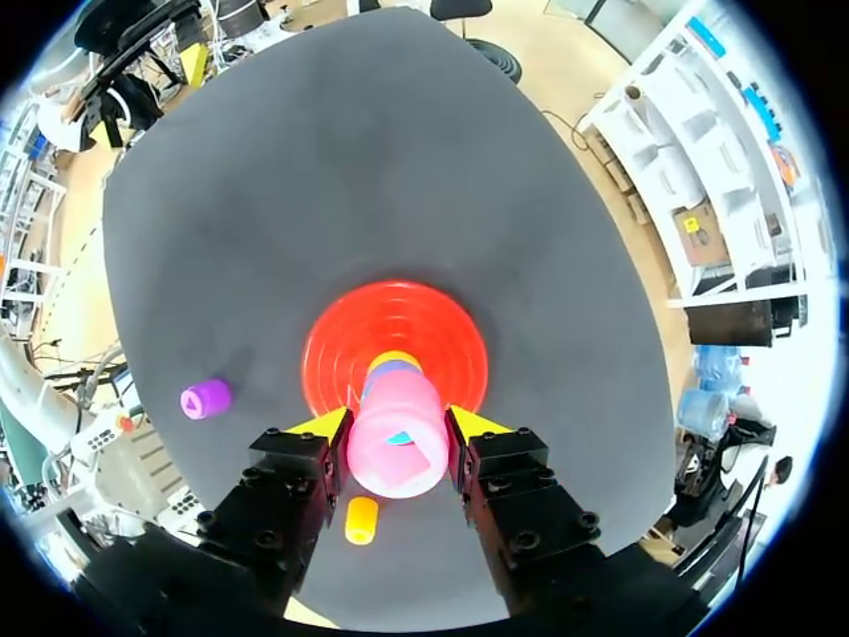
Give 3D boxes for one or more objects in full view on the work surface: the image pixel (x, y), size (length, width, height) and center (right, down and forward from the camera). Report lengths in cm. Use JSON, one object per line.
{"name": "purple plastic cap", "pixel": [211, 397], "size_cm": [3.7, 3.3, 5.4], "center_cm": [-21.7, 8.2, 21.3]}

